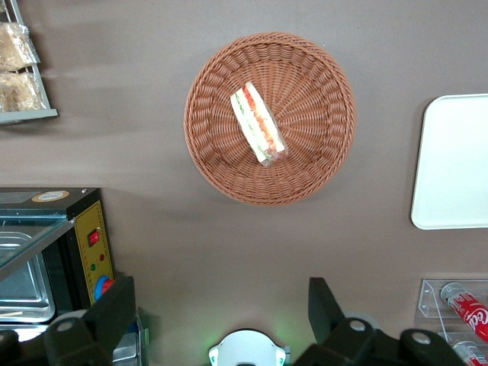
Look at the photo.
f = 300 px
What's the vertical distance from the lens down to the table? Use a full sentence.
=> The camera is 57.3 centimeters above the table.
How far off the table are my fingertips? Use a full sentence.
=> The fingertips are 43.4 centimeters off the table.
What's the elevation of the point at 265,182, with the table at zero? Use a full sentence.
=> Measured up from the table, the point at 265,182 is at 2.1 centimeters.
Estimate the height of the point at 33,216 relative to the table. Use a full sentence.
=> Relative to the table, the height of the point at 33,216 is 12.8 centimeters.
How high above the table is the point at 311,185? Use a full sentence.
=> Relative to the table, the height of the point at 311,185 is 5.1 centimeters.
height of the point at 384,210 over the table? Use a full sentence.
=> Relative to the table, the height of the point at 384,210 is 0.0 centimeters.
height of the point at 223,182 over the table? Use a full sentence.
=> The point at 223,182 is 4.5 centimeters above the table.
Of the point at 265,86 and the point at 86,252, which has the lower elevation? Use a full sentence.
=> Of the point at 265,86 and the point at 86,252, the point at 265,86 is lower.
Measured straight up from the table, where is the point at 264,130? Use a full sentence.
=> The point at 264,130 is 10.6 centimeters above the table.
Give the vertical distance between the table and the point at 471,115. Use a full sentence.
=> Relative to the table, the height of the point at 471,115 is 0.0 centimeters.
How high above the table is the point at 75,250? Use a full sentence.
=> The point at 75,250 is 12.0 centimeters above the table.
